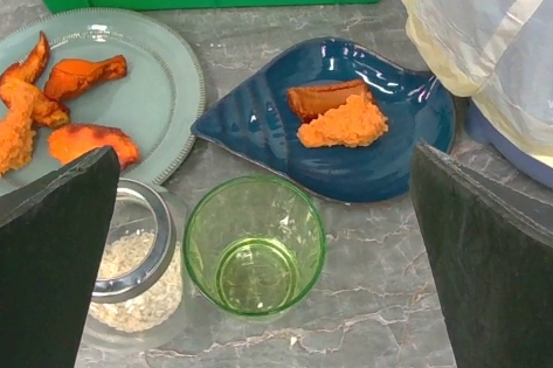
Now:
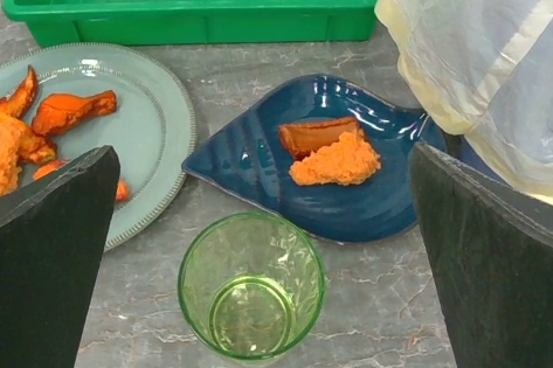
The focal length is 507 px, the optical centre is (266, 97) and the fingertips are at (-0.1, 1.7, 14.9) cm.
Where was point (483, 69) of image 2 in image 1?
[489, 30]
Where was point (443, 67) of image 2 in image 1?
[450, 28]
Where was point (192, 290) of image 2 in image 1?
[197, 255]
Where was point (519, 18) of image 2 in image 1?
out of view
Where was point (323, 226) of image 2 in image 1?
[330, 187]
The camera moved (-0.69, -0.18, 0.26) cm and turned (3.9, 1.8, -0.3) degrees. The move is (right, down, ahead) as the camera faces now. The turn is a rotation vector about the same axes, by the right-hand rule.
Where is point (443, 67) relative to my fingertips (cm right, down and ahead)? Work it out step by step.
In image 1: (450, 28)
Lens distortion: small
Corrected for the turn = (450, 28) rotated by (-3.9, -1.8, 0.3) degrees = (431, 64)
Disparity in x = 431 − 443 = -12 px
Pixels from centre = 431 − 266 = 165 px
Depth = (focal length × move right − pixels from centre × move ahead) / disparity = (507 × (-0.69) − 165 × 0.26) / (-12) = (-349.83 − 42.9) / (-12) = -392.73 / (-12) = 32.7 cm
Right of the camera = (x − centre x) × depth / focal length = (443 − 266) × 32.7 / 507 = 11.4 cm
Down from the camera = (y − centre y) × depth / focal length = (67 − 97) × 32.7 / 507 = -1.9 cm
Offset = (right, down, depth) − fingertips = (11.4, -1.9, 32.7) − (-0.1, 1.7, 14.9) = (11.5, -3.6, 17.8) cm
Would closing now pinch that exact spot? no
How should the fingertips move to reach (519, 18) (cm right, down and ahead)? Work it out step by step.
In image 1: out of view, so can't triangulate
Estimated depth ≈ 26.1 cm
Right of the camera = (x − centre x) × depth / focal length = (519 − 266) × 26.1 / 507 = 13.0 cm
Down from the camera = (y − centre y) × depth / focal length = (18 − 97) × 26.1 / 507 = -4.1 cm
Offset = (right, down, depth) − fingertips = (13.0, -4.1, 26.1) − (-0.1, 1.7, 14.9) = (13.1, -5.8, 11.2) cm
Would closing now pinch that exact spot? no
